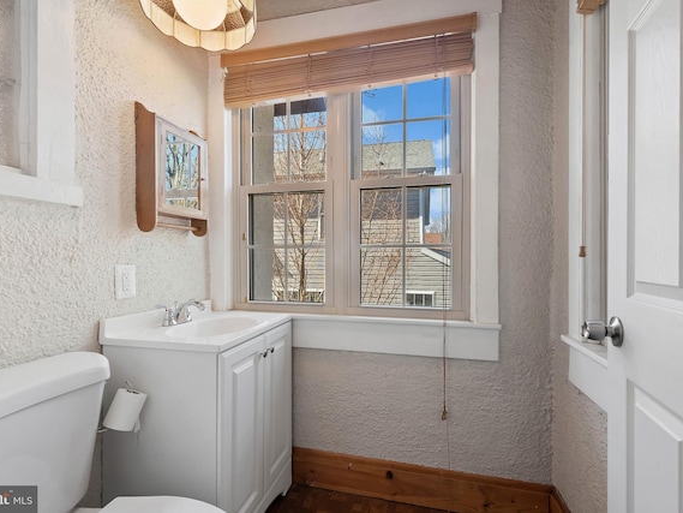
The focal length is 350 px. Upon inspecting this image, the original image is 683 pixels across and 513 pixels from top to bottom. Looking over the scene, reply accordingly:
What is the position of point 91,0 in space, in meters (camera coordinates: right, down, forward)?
(-0.88, -0.89, 1.23)

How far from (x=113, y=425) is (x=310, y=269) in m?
1.05

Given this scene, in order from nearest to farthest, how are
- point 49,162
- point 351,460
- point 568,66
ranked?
point 49,162, point 568,66, point 351,460

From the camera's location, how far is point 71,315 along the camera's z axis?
45.1 inches

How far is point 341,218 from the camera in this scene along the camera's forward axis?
179 cm

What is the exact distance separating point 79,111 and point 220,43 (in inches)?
23.9

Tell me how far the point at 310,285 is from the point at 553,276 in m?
1.12

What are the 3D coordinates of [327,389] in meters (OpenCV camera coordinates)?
(-0.07, 0.65, 1.72)

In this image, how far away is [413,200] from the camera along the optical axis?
1730 millimetres

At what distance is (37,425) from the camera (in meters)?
0.85

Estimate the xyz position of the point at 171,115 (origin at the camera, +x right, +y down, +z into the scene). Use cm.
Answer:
(-77, -63, 158)

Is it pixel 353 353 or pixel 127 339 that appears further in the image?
pixel 353 353

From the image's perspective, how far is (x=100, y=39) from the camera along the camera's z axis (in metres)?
1.26

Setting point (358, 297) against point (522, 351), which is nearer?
point (522, 351)

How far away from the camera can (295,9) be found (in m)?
1.77

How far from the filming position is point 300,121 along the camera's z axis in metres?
1.88

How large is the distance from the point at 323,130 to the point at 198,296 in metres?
1.07

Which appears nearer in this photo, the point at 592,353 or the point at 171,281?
the point at 592,353

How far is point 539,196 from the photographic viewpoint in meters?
1.50

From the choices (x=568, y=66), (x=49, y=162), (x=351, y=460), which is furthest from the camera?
(x=351, y=460)

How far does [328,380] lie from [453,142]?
51.0 inches

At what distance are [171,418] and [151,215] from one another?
75cm

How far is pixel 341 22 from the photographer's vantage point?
1.69 m
